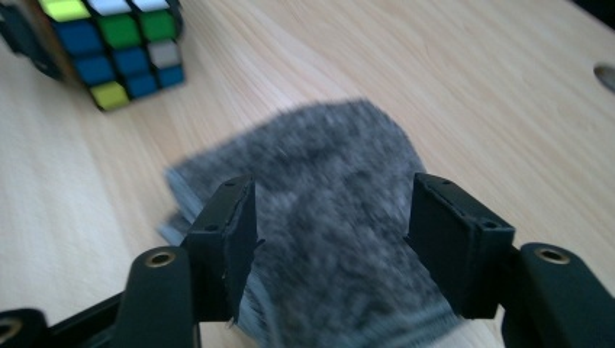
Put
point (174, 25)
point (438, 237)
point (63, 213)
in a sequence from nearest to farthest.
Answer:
point (438, 237), point (63, 213), point (174, 25)

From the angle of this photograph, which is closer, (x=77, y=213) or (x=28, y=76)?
(x=77, y=213)

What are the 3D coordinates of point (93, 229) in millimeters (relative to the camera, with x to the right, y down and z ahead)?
(-105, 28, 154)

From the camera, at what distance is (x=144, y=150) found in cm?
18.1

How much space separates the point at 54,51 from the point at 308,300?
7.10 inches

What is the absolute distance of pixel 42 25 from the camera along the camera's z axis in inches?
6.06

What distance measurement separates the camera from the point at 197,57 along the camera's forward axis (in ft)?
0.741

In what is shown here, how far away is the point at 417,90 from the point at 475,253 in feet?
0.672

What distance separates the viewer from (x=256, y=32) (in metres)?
0.250

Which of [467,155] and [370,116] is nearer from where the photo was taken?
[370,116]

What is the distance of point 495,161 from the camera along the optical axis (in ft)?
0.738

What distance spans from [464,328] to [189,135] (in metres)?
0.187

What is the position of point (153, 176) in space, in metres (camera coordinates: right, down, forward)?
(-0.085, 0.001, 0.174)

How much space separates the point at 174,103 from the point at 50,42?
66mm

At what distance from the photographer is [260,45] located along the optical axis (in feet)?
0.798

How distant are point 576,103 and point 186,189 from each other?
33.0 cm

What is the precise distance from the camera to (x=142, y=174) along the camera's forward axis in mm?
174

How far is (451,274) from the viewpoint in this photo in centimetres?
7.5

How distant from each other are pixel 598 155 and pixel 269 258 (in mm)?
273

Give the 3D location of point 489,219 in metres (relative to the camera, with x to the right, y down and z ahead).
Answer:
(0.041, 0.010, 0.071)

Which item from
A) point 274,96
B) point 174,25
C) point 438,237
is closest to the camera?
point 438,237

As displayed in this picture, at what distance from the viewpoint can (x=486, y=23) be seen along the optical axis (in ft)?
1.044

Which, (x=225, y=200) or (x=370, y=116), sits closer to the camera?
(x=225, y=200)
